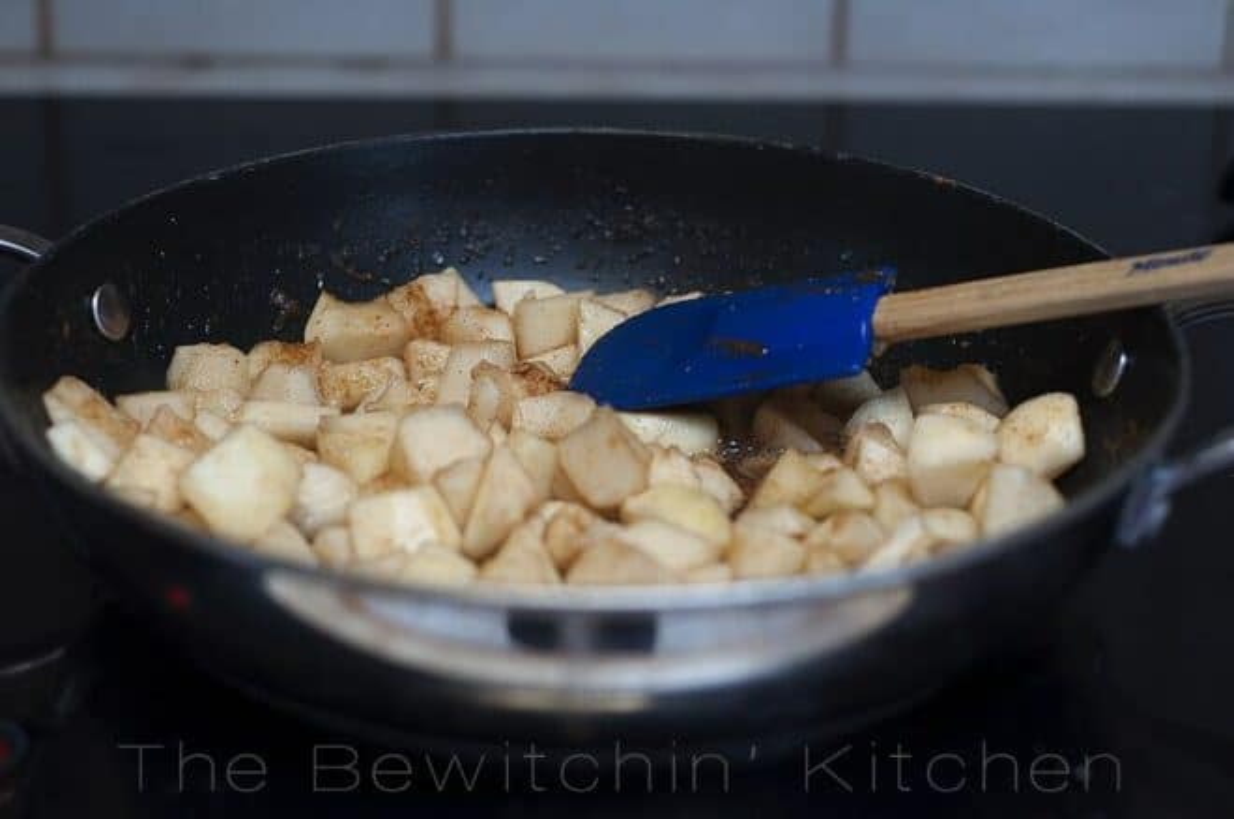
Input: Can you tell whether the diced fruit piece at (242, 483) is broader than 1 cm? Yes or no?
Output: Yes
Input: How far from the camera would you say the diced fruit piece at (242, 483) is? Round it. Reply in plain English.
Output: The z-distance from the camera to the diced fruit piece at (242, 483) is 58 cm.
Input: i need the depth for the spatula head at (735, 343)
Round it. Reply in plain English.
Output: In camera coordinates, the spatula head at (735, 343) has a depth of 64 cm.
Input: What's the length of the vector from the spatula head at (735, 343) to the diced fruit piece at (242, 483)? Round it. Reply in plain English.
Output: The spatula head at (735, 343) and the diced fruit piece at (242, 483) are 13 cm apart.
